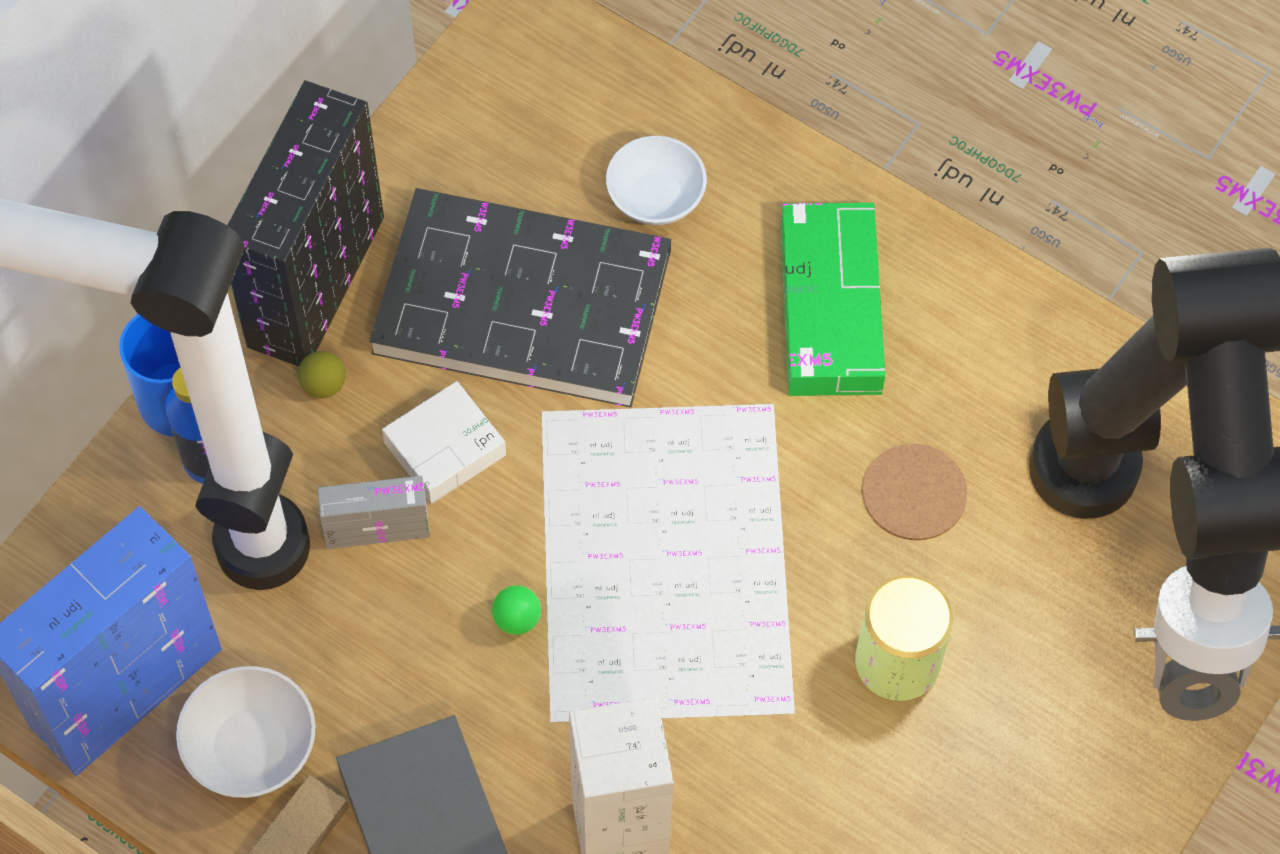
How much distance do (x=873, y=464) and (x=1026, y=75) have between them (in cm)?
139.0

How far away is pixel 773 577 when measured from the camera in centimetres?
249.5

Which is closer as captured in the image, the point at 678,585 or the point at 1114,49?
the point at 678,585

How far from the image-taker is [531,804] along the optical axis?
2.403 metres

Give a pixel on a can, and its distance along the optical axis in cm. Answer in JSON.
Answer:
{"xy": [903, 638], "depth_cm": 235.3}

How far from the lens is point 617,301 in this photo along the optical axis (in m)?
2.586

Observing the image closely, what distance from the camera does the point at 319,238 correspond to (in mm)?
2474

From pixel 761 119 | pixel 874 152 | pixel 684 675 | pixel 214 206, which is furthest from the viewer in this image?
pixel 874 152

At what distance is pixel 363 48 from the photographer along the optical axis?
2988 mm

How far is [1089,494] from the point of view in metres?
2.495

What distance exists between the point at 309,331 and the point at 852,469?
0.502m

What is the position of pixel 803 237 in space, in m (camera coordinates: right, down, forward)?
(0.150, -0.174, 2.601)

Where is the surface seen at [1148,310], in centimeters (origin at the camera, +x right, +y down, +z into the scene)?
(65.3, -15.0, 364.3)

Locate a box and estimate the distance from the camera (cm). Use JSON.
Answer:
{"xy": [832, 299], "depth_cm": 257.3}

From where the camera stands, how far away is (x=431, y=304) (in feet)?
8.475

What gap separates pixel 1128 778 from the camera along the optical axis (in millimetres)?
2417

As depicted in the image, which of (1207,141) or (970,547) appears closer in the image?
(970,547)

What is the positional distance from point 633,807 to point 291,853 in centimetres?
32.5

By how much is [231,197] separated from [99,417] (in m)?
0.264
